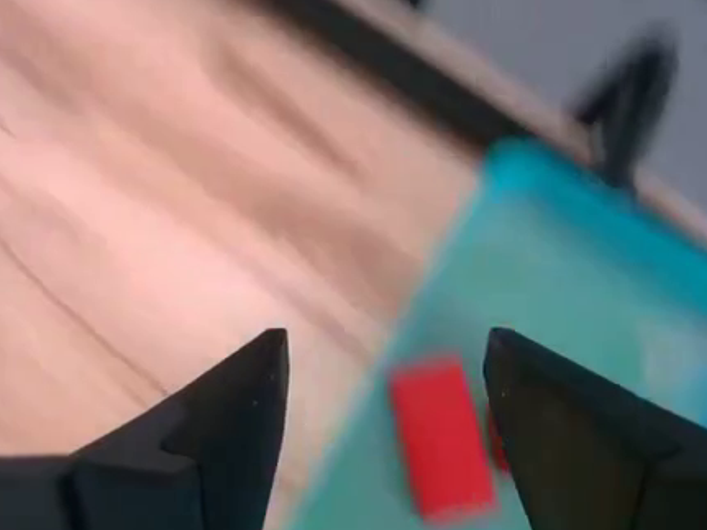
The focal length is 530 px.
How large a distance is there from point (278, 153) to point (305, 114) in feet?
0.085

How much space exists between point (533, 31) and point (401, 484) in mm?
250

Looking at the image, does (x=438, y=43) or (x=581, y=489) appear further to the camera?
(x=438, y=43)

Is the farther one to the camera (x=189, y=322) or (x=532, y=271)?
(x=532, y=271)

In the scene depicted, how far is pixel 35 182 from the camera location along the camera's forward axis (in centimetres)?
23.6

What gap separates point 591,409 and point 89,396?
20.2 centimetres

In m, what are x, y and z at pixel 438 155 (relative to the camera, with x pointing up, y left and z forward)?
(0.055, -0.042, 0.267)

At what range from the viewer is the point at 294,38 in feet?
0.901

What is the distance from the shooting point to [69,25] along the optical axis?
26.1cm

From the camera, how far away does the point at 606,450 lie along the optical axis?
2.63 inches

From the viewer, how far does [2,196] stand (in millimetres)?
232

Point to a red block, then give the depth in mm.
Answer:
(440, 437), 213 mm

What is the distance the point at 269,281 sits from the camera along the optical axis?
0.237 m

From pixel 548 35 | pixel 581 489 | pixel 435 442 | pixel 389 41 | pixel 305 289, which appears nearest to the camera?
pixel 581 489

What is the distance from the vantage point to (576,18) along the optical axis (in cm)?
30.8

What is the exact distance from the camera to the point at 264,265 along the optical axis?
239 millimetres

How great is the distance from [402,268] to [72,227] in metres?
0.149

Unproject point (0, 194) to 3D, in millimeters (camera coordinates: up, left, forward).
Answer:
(32, 158, 232)
